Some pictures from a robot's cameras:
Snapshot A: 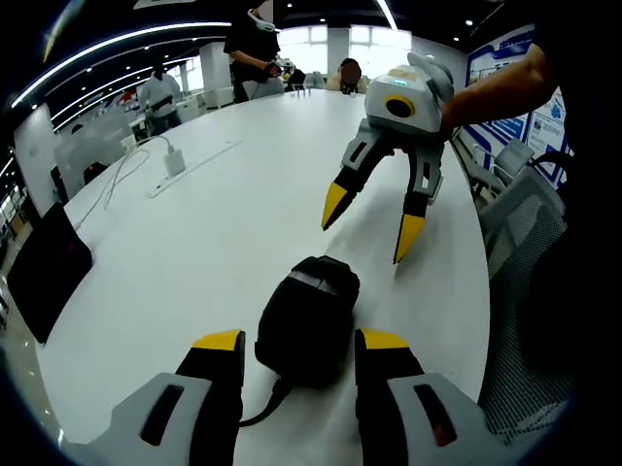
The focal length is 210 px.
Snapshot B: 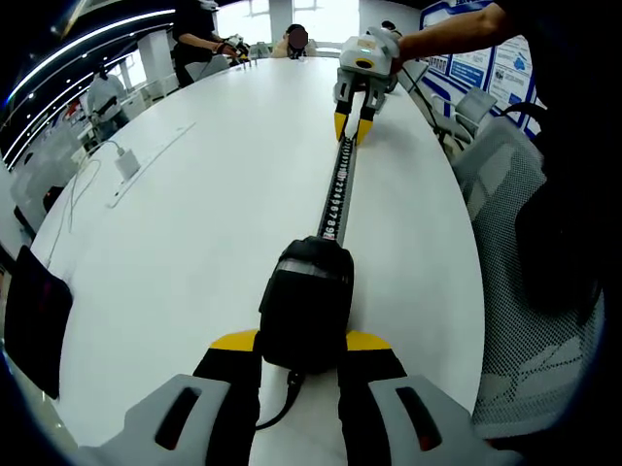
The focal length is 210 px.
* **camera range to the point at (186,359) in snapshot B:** 144 mm
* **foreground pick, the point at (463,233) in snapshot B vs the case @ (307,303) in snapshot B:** the case @ (307,303) in snapshot B
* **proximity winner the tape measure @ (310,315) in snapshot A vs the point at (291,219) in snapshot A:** the tape measure @ (310,315) in snapshot A
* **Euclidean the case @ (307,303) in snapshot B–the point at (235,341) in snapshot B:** 42 mm
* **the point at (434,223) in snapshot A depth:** 276 mm
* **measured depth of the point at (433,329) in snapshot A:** 169 mm
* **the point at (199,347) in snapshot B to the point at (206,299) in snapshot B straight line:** 50 mm
